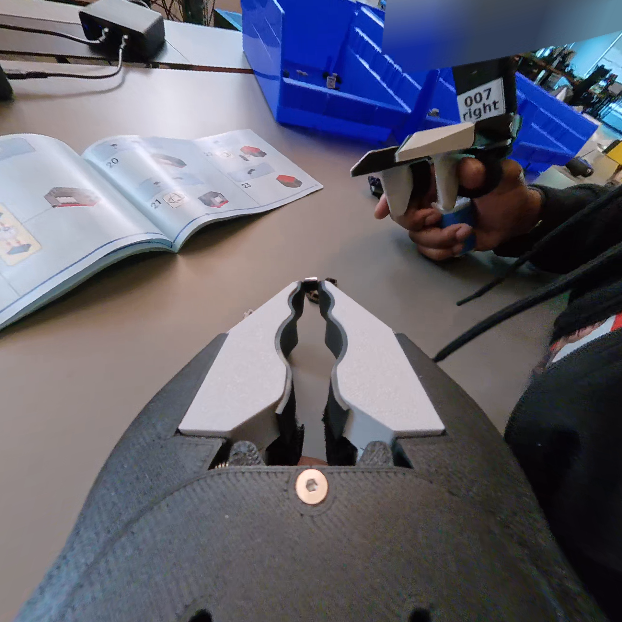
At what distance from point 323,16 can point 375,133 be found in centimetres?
27.6

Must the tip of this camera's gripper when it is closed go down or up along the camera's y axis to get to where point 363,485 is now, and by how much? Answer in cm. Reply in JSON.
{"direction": "down", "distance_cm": 5.0}

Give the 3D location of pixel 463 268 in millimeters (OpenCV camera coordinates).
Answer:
(175, -49, 301)

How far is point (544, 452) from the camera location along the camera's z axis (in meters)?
0.173

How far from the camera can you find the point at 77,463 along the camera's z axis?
0.399 ft

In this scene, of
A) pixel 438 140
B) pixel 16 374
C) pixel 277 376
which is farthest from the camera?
pixel 438 140

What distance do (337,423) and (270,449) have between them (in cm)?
9.1

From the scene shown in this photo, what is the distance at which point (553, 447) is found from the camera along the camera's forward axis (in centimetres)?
17.1

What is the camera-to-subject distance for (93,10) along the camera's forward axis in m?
0.319

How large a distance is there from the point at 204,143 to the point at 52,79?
6.35 inches

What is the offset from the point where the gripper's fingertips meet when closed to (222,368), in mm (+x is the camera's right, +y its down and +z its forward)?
(-28, 34, -71)

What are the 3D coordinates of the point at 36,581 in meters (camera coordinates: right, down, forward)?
(-0.106, 0.105, 0.101)

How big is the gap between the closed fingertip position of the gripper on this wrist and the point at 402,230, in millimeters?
204

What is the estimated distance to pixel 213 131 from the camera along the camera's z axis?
0.997 ft

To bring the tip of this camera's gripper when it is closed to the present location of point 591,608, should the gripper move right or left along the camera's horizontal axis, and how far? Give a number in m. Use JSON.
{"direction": "right", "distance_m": 0.043}

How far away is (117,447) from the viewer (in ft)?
0.200

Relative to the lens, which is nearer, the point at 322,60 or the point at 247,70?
the point at 247,70

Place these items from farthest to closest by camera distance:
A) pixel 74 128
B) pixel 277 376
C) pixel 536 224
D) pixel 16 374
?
pixel 536 224 > pixel 74 128 > pixel 16 374 > pixel 277 376

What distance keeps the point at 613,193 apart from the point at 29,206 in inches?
15.54

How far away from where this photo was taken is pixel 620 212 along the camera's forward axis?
250mm

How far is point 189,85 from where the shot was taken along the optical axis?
34.5 centimetres

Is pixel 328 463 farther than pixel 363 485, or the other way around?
pixel 328 463

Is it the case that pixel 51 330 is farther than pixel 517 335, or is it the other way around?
pixel 517 335

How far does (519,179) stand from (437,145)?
107 millimetres

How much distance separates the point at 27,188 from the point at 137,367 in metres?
0.137

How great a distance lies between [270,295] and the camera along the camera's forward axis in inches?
8.02

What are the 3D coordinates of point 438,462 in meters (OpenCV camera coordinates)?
(0.028, 0.033, 0.058)
